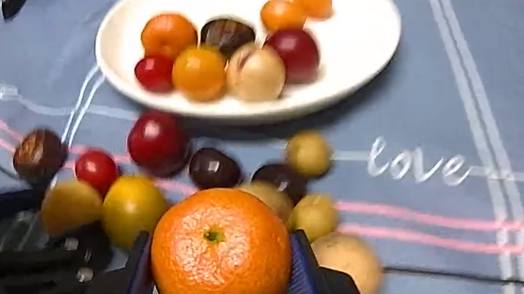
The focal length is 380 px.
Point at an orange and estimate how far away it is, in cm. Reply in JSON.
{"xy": [221, 258], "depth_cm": 9.7}
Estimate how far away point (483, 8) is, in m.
0.306
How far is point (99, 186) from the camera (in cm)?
21.8
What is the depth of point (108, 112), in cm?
28.1
